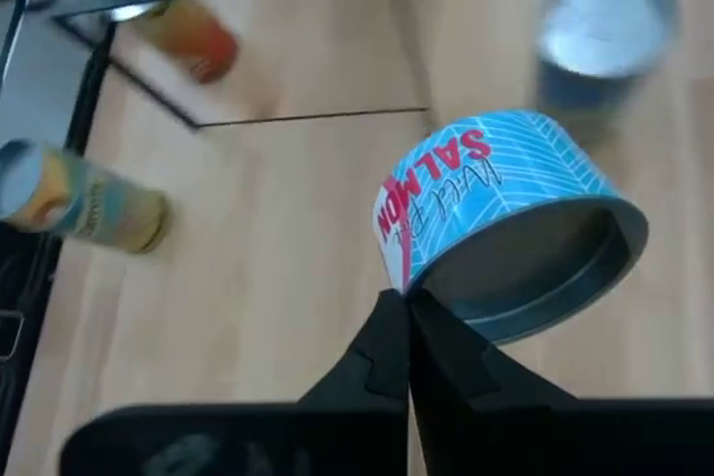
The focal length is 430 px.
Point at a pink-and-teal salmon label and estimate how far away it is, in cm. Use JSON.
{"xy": [501, 164], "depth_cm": 9.5}
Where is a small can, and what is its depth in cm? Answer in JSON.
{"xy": [603, 39], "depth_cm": 23.5}
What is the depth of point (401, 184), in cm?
10.9
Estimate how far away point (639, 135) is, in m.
0.31
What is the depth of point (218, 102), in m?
0.43
